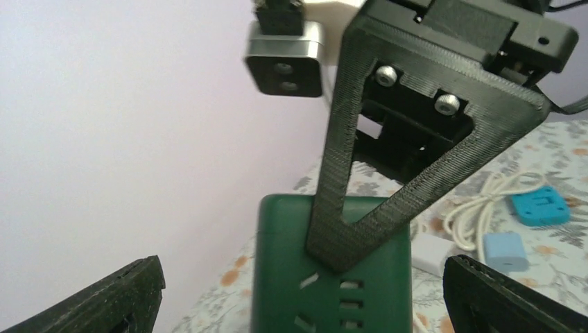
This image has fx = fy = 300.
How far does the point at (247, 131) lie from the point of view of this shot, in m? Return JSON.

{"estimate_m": 0.672}

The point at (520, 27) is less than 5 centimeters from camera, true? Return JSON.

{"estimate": false}

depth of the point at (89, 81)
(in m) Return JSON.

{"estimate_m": 0.450}

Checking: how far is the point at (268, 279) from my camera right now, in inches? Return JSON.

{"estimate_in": 4.0}

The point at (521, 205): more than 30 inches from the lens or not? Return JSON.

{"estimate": false}

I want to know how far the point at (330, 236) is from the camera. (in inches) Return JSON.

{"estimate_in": 3.9}

